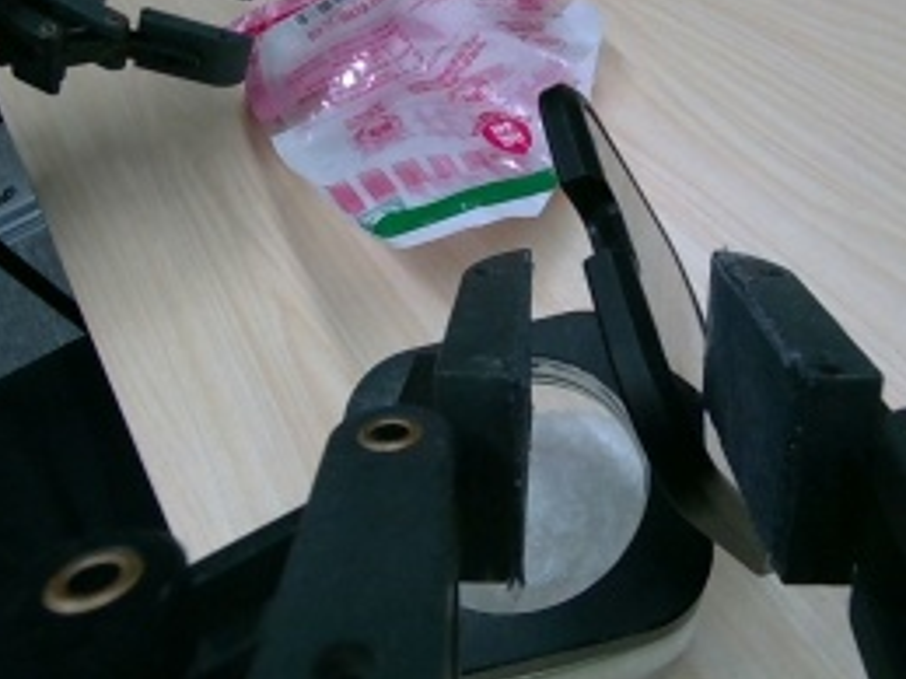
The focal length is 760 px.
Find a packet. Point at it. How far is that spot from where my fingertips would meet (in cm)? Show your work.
Where the fingertips would meet: pixel (614, 323), depth: about 11.2 cm
Packet: pixel (414, 47), depth: about 34.4 cm
Ahead = object depth - fingertip depth = 34.4 - 11.2 = 23.2 cm
Right of the fingertips: about -7.2 cm
Down from the fingertips: about -10.8 cm
Total distance = sqrt(ahead^2 + right^2 + down^2) = sqrt(23.2^2 + (-7.2)^2 + (-10.8)^2) = 26.6 cm
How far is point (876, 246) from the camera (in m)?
0.284
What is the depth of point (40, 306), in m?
1.119
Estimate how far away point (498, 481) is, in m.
0.076
